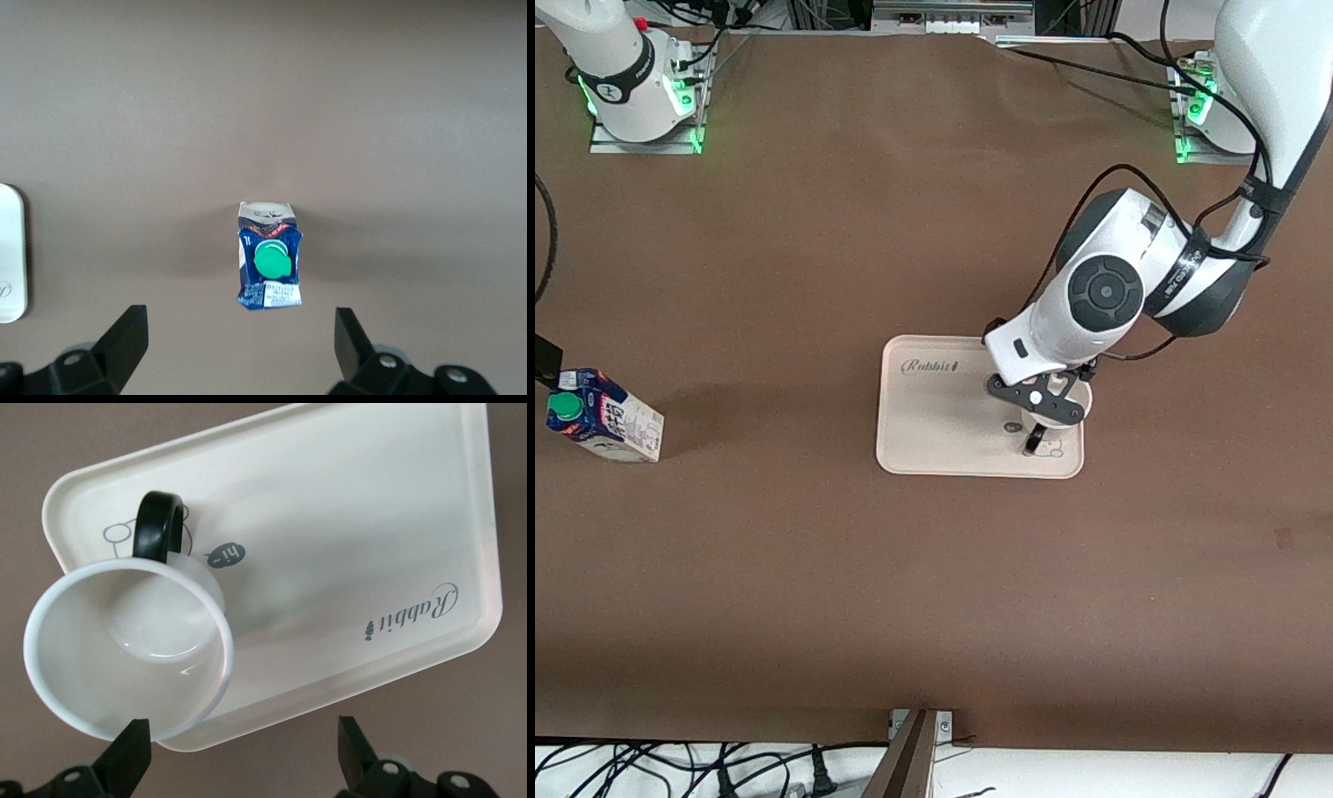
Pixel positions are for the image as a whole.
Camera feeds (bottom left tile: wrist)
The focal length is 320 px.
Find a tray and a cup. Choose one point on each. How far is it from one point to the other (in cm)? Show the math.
Tray: pixel (353, 526), depth ≈ 23.9 cm
Cup: pixel (127, 650), depth ≈ 23.3 cm
Gap across the image ≈ 19.0 cm
Depth gap = 23.9 − 23.3 = 0.6 cm
Total distance = √(gap across the image² + depth gap²) = √(19.0² + 0.6²) = 19.0 cm
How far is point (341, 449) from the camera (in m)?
0.223
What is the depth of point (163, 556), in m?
0.155
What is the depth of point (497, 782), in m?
0.330
